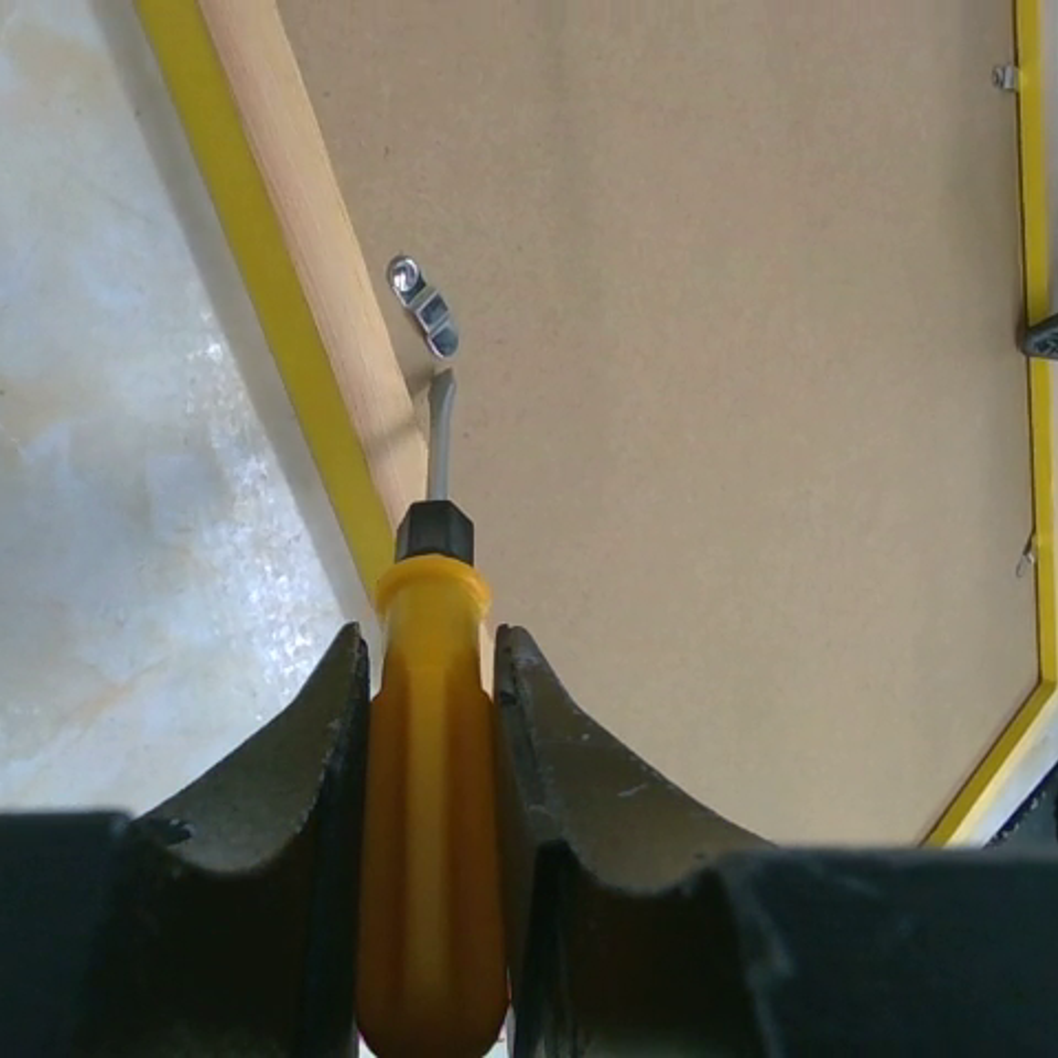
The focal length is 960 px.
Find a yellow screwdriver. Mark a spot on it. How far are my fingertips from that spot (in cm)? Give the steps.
Where the fingertips would meet: at (438, 652), depth ~ 14.9 cm
Yellow screwdriver: at (433, 948), depth ~ 9.8 cm
Forward = object depth - fingertip depth = 9.8 - 14.9 = -5.1 cm
Right of the fingertips ~ -0.1 cm
Down from the fingertips ~ 2.4 cm
Straight-line distance = sqrt(forward**2 + right**2 + down**2) = sqrt((-5.1)**2 + (-0.1)**2 + 2.4**2) = 5.6 cm
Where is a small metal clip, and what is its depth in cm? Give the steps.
Position in the image: (426, 309)
Edge pixels: (395, 257), (456, 354)
Size in the image = sqrt((456 - 395)**2 + (354 - 257)**2) = 115 px
Actual size ~ 2.5 cm
Depth = focal length * actual size / size in the image = 960 * 2.5 / 115 = 20.9 cm
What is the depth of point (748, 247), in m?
0.271
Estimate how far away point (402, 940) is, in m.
0.099
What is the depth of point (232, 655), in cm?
19.6
